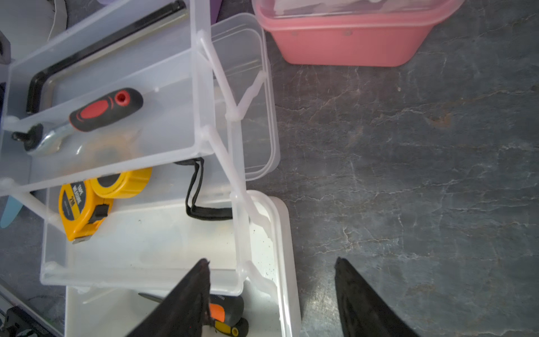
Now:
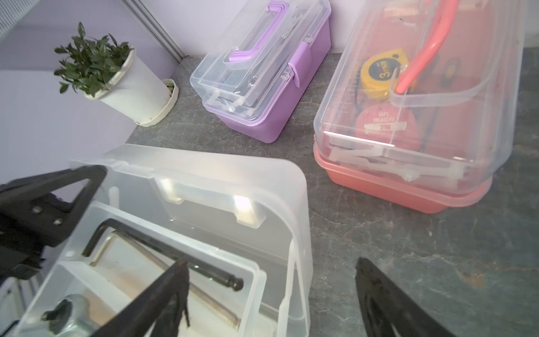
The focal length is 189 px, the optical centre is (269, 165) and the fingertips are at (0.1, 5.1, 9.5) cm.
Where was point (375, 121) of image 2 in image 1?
out of view
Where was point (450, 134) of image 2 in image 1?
out of view
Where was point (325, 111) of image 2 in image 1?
out of view
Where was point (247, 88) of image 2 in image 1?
out of view
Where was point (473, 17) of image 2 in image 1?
out of view
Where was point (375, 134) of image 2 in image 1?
out of view
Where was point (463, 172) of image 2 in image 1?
out of view
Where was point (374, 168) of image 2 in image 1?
[335, 2]
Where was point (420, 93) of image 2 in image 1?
out of view
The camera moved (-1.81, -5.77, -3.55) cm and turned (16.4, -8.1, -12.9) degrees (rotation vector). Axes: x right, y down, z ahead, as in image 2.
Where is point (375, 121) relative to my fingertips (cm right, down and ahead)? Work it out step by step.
Match in image 1: out of view, so can't triangulate
Depth ≈ 17.2 cm
Right of the camera ≈ 9.6 cm
Down from the camera ≈ -3.7 cm
From the fingertips = (right, down, depth) − fingertips = (9.6, -3.7, 17.2) − (0.1, 5.1, 9.5) = (9.5, -8.8, 7.7) cm
Between the fingers? no
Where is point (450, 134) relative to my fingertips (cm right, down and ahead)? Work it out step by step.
Match in image 1: out of view, so can't triangulate
Depth ≈ 13.5 cm
Right of the camera = (x − centre x) × depth ÷ focal length = (450 − 269) × 13.5 ÷ 189 = 12.9 cm
Down from the camera = (y − centre y) × depth ÷ focal length = (134 − 165) × 13.5 ÷ 189 = -2.2 cm
From the fingertips = (right, down, depth) − fingertips = (12.9, -2.2, 13.5) − (0.1, 5.1, 9.5) = (12.8, -7.3, 4.0) cm
Between the fingers? no
